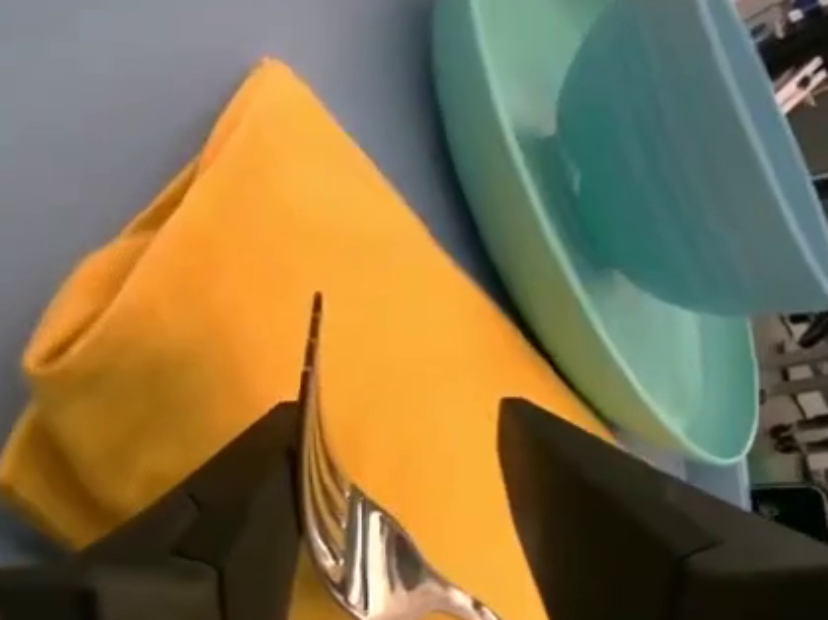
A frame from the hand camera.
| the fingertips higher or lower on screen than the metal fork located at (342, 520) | higher |
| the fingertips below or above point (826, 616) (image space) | above |
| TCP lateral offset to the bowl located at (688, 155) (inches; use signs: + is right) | +3.9 |
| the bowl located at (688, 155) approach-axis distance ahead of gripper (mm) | 105 |
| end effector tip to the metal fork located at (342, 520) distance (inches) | 0.7 |
